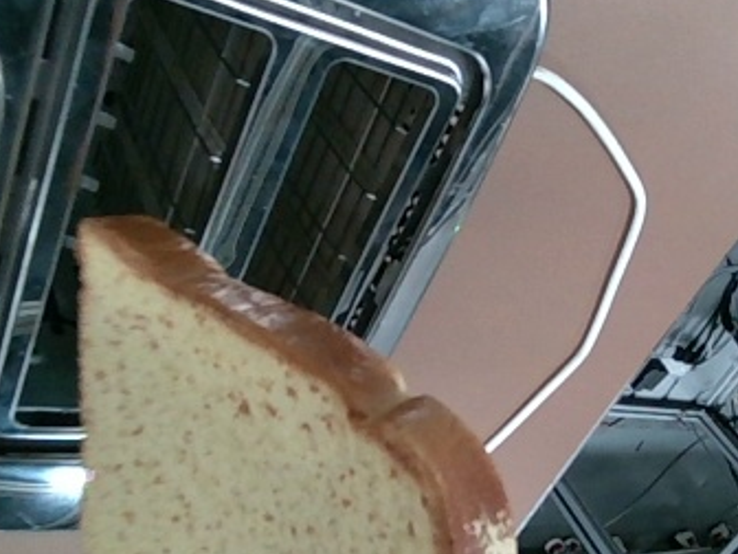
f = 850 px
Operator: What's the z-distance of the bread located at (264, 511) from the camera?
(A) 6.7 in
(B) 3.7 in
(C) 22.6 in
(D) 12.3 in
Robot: (A) 6.7 in
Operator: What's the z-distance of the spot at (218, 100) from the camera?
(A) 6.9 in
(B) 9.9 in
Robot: (B) 9.9 in
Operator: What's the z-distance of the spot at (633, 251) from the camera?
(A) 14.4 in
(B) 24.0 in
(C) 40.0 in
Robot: (B) 24.0 in
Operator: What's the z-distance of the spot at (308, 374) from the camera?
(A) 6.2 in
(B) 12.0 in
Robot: (A) 6.2 in
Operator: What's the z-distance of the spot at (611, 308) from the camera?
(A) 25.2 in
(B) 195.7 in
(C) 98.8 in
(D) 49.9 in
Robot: (A) 25.2 in
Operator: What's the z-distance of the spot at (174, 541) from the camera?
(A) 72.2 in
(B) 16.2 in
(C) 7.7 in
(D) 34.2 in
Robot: (C) 7.7 in
